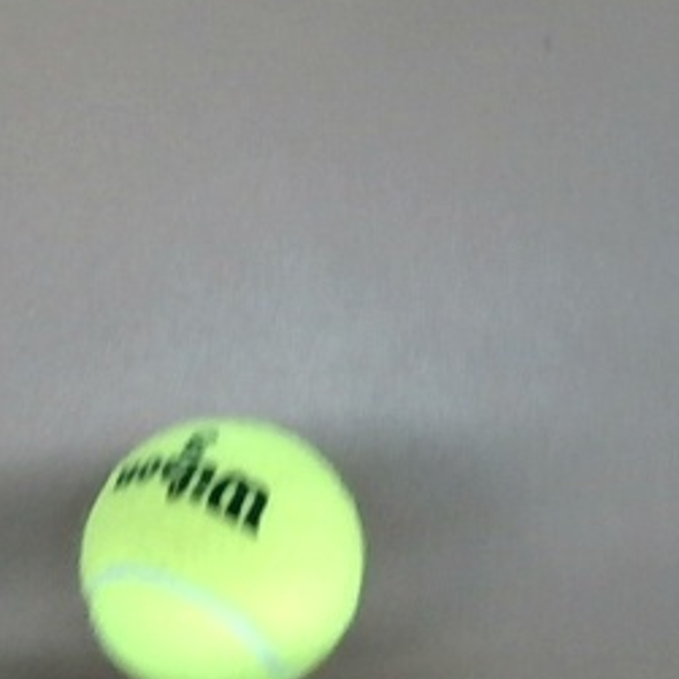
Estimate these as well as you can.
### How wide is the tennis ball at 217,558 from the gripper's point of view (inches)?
The tennis ball at 217,558: about 2.8 in.

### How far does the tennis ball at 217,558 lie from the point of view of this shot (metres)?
It's roughly 0.240 m from the lens.

